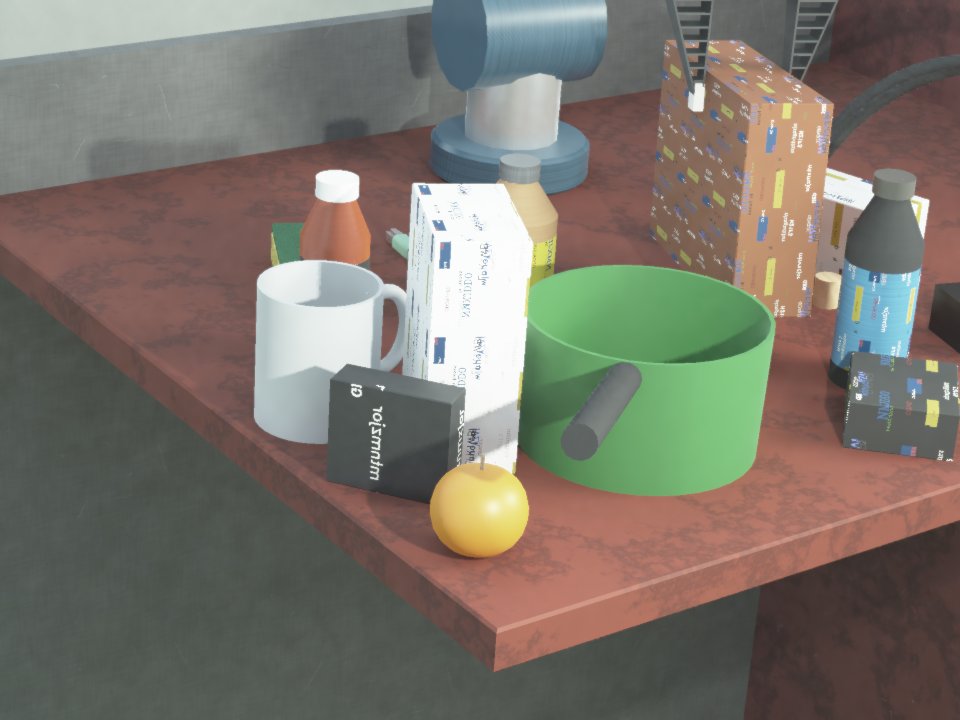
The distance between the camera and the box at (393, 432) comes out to 1.44 meters.
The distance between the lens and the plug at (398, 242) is 1.84 meters.
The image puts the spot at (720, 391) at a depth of 1.46 meters.
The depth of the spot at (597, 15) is 1.96 meters.
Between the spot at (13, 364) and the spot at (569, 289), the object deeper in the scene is the spot at (13, 364).
